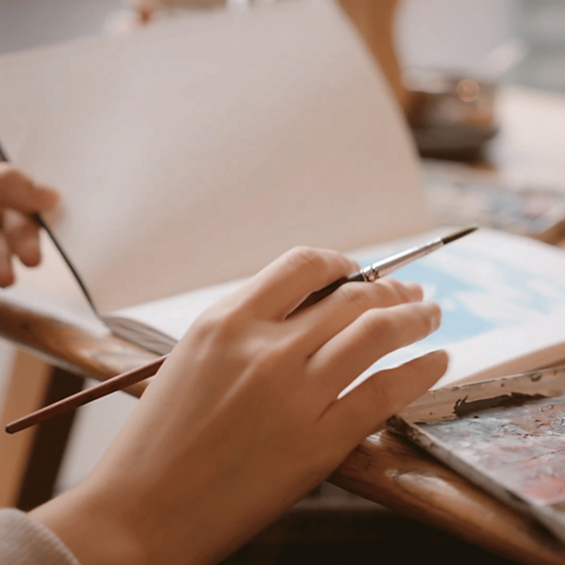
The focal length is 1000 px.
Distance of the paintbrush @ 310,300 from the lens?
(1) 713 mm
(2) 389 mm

(2) 389 mm

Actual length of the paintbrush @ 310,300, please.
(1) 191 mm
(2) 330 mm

(1) 191 mm

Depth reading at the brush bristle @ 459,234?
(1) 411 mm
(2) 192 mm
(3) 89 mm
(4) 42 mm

(1) 411 mm

